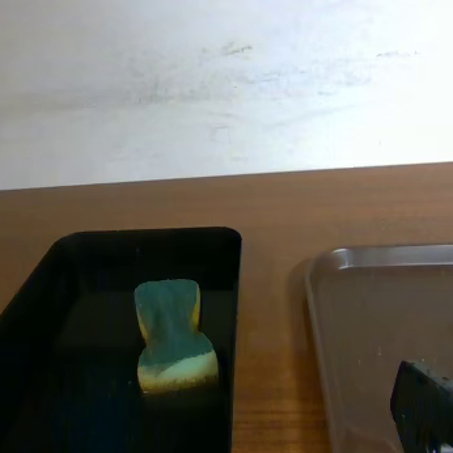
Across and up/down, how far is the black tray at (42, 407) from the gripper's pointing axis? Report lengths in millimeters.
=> left 105 mm; down 176 mm
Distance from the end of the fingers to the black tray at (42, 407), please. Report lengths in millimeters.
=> 255 mm
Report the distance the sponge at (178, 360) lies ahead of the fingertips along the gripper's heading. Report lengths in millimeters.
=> 155 mm
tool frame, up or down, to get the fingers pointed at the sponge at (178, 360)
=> down
